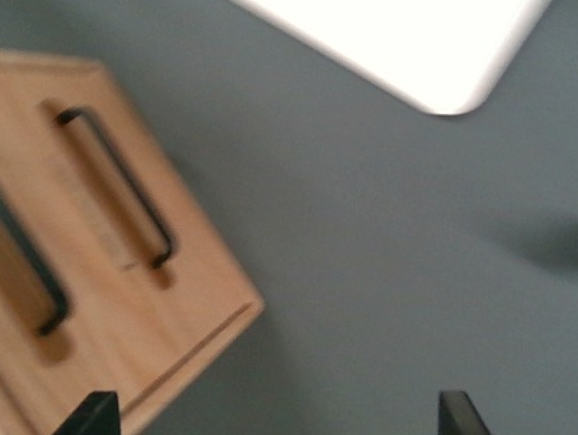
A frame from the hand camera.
**Question:** From the camera, how far is the spot at 62,35 (m)? Answer in a sentence.
**Answer:** The spot at 62,35 appears at a camera distance of 0.624 meters.

**Question:** What is the distance between the camera and the spot at 89,321 (m)? Answer in a sentence.
**Answer:** The distance from the camera to the spot at 89,321 is 0.397 meters.

**Question:** distance the spot at 89,321 and the spot at 62,35
(in m) Answer in a sentence.
**Answer:** As the crow flies, the spot at 89,321 to the spot at 62,35 is 0.380 meters.

**Question:** Please report the distance between the lens and the spot at 419,254. (in m) Answer in a sentence.
**Answer:** The spot at 419,254 sits 0.549 meters from the camera.

**Question:** What's the depth to the spot at 99,165 (m)? Answer in a sentence.
**Answer:** In camera coordinates, the spot at 99,165 has a depth of 0.505 meters.

**Question:** Which object has the greater depth, the spot at 504,85 or the spot at 342,202? Answer in a sentence.
**Answer:** Of the two, the spot at 504,85 and the spot at 342,202, the farther is the spot at 342,202.

